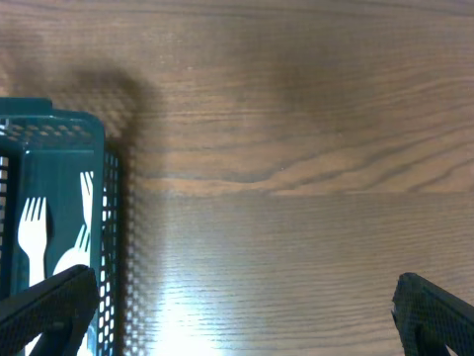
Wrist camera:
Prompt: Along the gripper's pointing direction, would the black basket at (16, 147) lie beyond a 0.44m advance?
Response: No

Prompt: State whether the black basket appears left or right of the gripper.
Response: My answer: left.

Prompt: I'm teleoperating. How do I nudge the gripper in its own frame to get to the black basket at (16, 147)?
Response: It's 0.218m to the left, 0.030m down and 0.213m forward in the gripper's frame.

